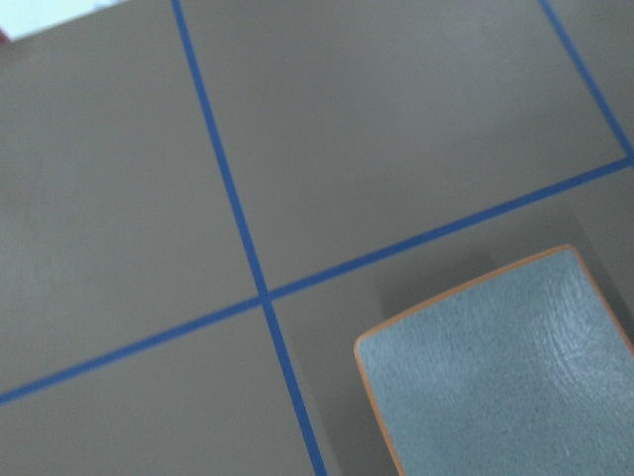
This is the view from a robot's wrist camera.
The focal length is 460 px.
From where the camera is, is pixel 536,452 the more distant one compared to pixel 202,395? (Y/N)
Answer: N
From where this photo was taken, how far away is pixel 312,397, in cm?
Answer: 43.3 centimeters from the camera.
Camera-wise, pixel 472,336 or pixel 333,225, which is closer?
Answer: Pixel 472,336 sits closer.
